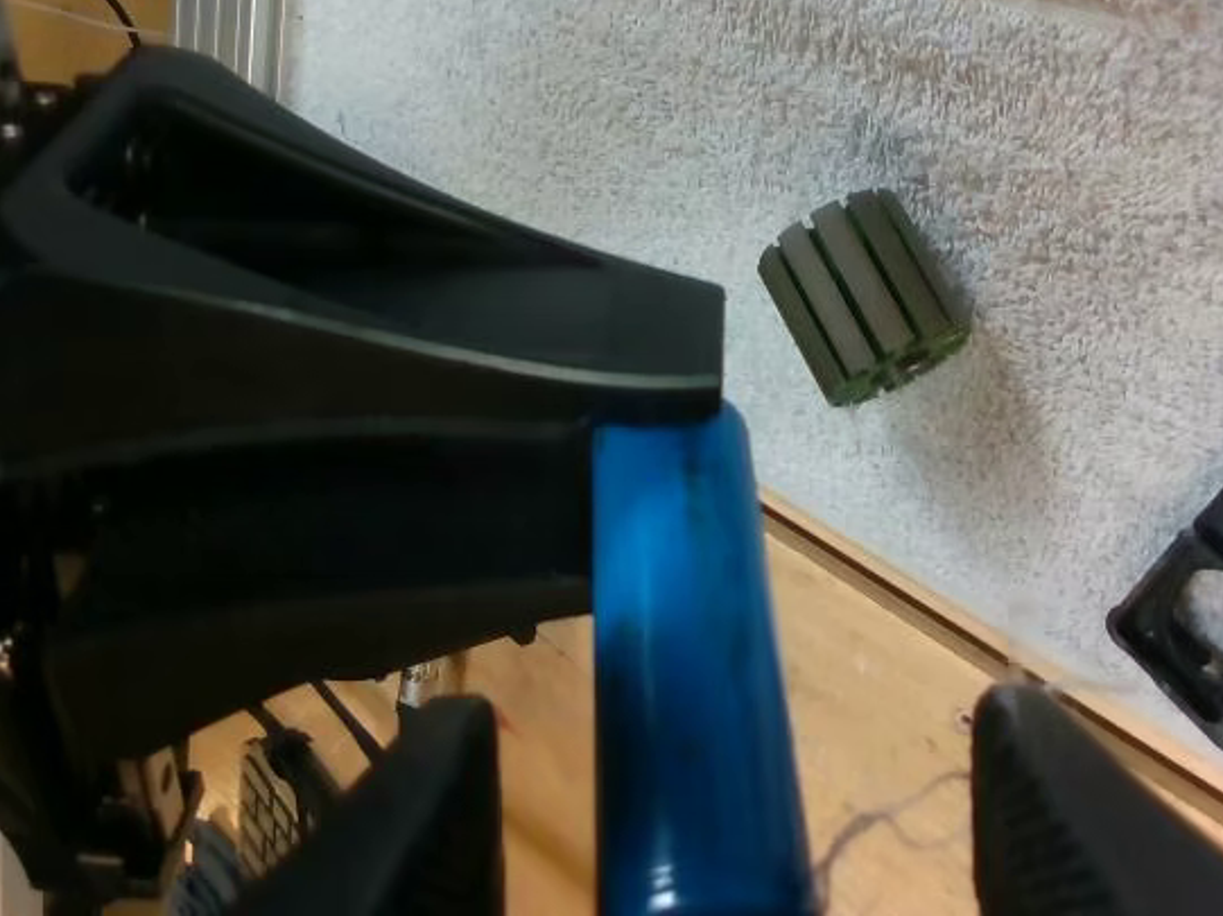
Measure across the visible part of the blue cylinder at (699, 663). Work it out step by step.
True size: about 1.7 cm
Endpoints: (595, 666), (776, 661)
Apparent size = sqrt((776 - 595)^2 + (666 - 661)^2) = 181 px
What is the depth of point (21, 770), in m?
0.18
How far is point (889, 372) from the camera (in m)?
0.34
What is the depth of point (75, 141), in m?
0.15
